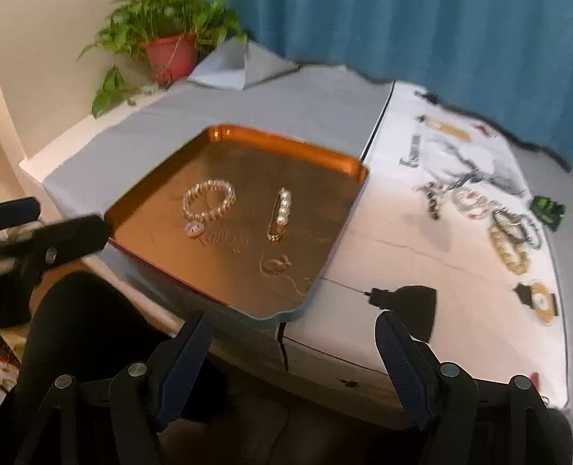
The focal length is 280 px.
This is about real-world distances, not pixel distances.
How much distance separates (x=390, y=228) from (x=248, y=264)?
0.15 m

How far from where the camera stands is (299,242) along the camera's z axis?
27.2 cm

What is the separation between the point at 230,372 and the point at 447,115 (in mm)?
847

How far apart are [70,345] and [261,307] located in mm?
194

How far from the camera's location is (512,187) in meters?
0.36

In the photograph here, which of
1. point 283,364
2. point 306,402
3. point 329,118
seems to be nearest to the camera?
point 283,364

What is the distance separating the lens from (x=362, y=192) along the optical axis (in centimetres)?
31.6

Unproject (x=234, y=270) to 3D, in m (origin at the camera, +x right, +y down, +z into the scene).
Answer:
(-0.048, 0.034, 0.250)

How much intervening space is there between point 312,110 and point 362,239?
321 mm

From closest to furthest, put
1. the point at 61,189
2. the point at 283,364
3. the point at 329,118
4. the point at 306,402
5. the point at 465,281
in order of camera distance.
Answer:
1. the point at 465,281
2. the point at 283,364
3. the point at 61,189
4. the point at 329,118
5. the point at 306,402

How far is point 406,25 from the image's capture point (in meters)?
0.49

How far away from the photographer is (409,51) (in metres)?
0.55

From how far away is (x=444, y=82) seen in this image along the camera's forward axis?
0.52 metres

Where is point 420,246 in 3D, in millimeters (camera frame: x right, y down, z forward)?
(142, 14, 270)

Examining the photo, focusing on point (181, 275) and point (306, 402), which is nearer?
point (181, 275)

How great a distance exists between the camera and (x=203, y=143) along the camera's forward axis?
0.40 metres

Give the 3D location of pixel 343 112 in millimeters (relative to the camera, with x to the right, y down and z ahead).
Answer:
(108, -229, 490)

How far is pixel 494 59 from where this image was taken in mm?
405

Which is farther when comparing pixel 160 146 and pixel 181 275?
pixel 160 146

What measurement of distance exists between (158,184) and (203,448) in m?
0.62

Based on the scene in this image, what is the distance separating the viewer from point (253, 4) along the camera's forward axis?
1.853ft

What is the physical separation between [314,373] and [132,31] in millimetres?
780

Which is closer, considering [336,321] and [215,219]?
[336,321]
